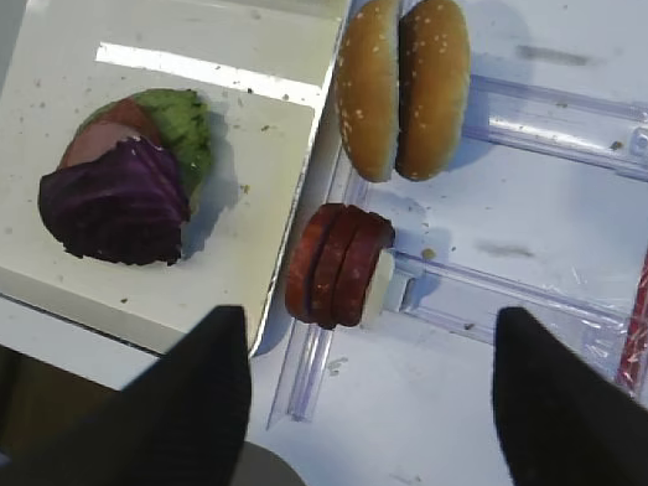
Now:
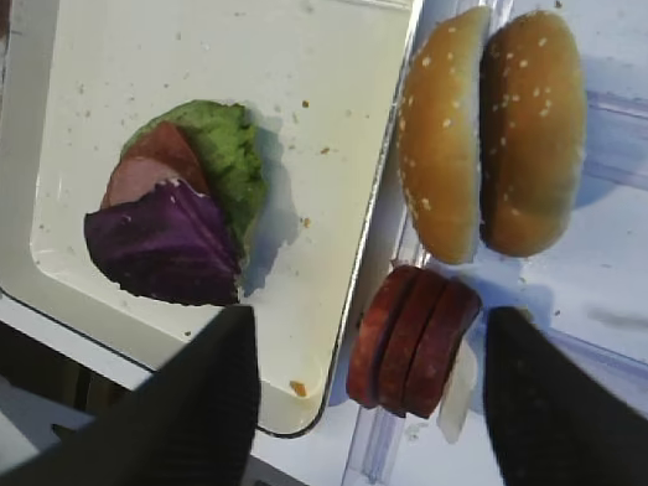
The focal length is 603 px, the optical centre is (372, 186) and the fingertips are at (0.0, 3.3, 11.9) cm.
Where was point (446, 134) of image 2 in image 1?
[375, 57]
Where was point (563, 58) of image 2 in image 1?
[454, 17]
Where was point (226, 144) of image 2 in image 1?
[179, 118]
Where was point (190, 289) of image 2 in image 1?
[137, 243]
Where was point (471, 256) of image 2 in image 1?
[391, 163]
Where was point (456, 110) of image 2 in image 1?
[382, 41]
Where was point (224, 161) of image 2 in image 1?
[178, 132]
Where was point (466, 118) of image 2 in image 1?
[389, 46]
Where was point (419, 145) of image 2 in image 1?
[354, 70]
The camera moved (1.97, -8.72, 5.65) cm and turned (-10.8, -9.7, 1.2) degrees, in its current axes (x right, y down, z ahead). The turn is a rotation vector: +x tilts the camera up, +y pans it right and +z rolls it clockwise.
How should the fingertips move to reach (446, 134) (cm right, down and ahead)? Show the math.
In image 1: (375, 57)
Lens distortion: small
With the camera's turn undone = (375, 57) rotated by (10.8, 9.7, -1.2) degrees = (478, -73)
Disparity in y = -73 - 134 = -207 px
Pixels from centre = -73 - 186 = -259 px
Depth = (focal length * move down - pixels from centre * move ahead) / disparity = (603 * (-8.72) - (-259) * 5.65) / (-207) = (-5258.16 - (-1463.35)) / (-207) = -3794.81 / (-207) = 18.3 cm
Right of the camera = (x - centre x) * depth / focal length = (446 - 372) * 18.3 / 603 = 2.2 cm
Down from the camera = (y - centre y) * depth / focal length = (134 - 186) * 18.3 / 603 = -1.6 cm
From the fingertips = (right, down, depth) - fingertips = (2.2, -1.6, 18.3) - (0.0, 3.3, 11.9) = (2.2, -4.9, 6.4) cm
Between the fingers? no
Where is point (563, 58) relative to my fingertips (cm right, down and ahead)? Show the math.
In image 1: (454, 17)
Lens distortion: small
With the camera's turn undone = (454, 17) rotated by (10.8, 9.7, -1.2) degrees = (567, -127)
Disparity in y = -127 - 58 = -185 px
Pixels from centre = -127 - 186 = -313 px
Depth = (focal length * move down - pixels from centre * move ahead) / disparity = (603 * (-8.72) - (-313) * 5.65) / (-185) = (-5258.16 - (-1768.45)) / (-185) = -3489.71 / (-185) = 18.9 cm
Right of the camera = (x - centre x) * depth / focal length = (563 - 372) * 18.9 / 603 = 6.0 cm
Down from the camera = (y - centre y) * depth / focal length = (58 - 186) * 18.9 / 603 = -4.0 cm
From the fingertips = (right, down, depth) - fingertips = (6.0, -4.0, 18.9) - (0.0, 3.3, 11.9) = (6.0, -7.3, 7.0) cm
Between the fingers? no
